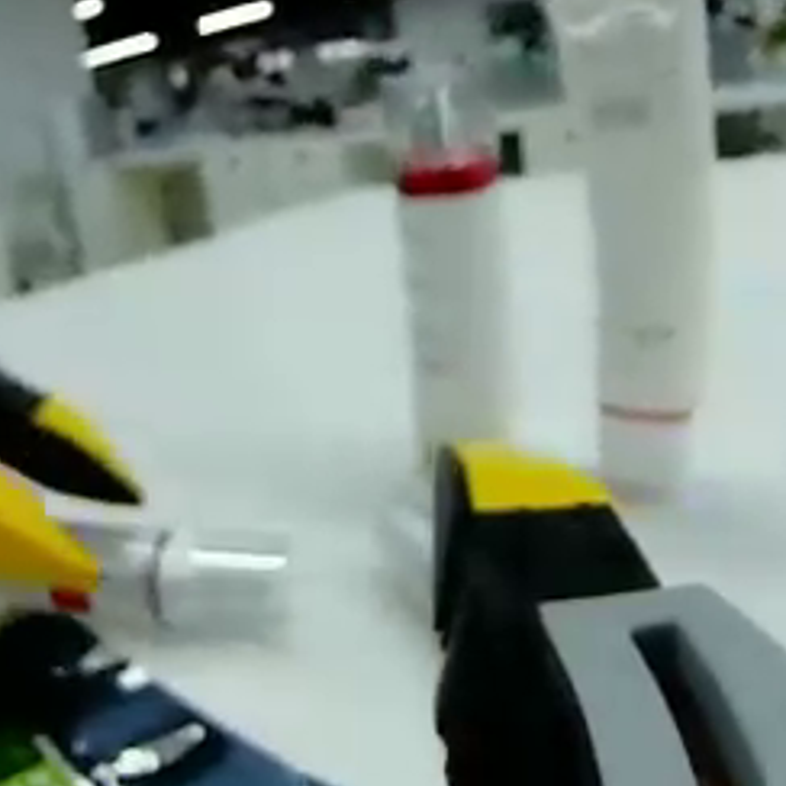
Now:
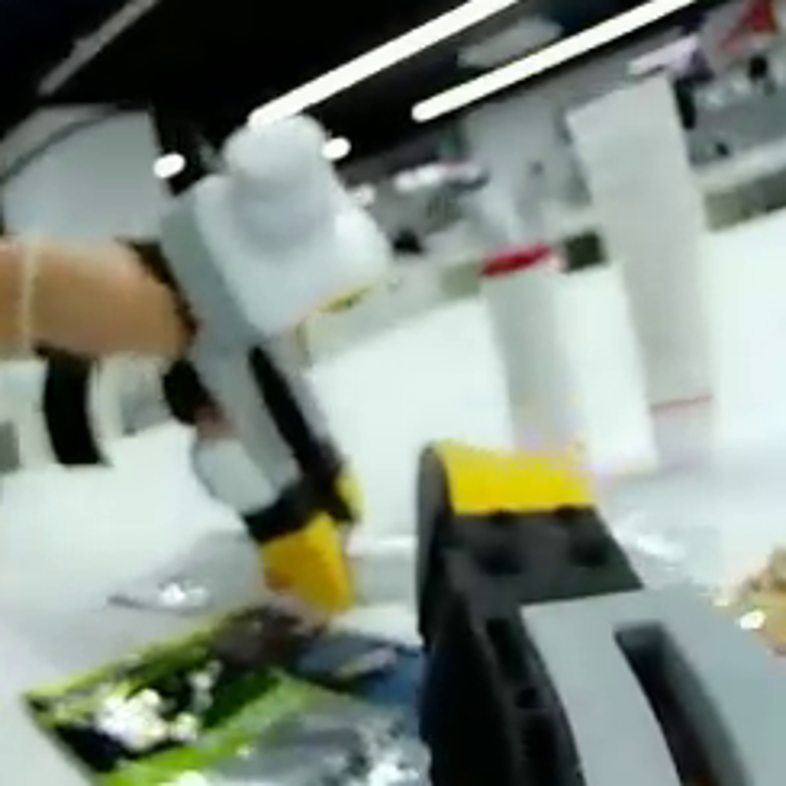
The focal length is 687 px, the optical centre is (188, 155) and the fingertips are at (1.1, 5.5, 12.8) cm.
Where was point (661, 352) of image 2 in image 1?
[638, 331]
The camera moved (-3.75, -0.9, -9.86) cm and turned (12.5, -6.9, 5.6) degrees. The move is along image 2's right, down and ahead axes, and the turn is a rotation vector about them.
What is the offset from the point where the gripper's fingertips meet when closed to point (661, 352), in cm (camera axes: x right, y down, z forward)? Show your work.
Same point in image 1: (638, 331)
Lens distortion: too large to triangulate
Depth: about 25.6 cm
Right of the camera: about 22.2 cm
Down from the camera: about 9.3 cm
Offset = (right, down, depth) - fingertips = (22.2, 9.3, 25.6) - (1.1, 5.5, 12.8) = (21.1, 3.8, 12.8) cm
Between the fingers? no
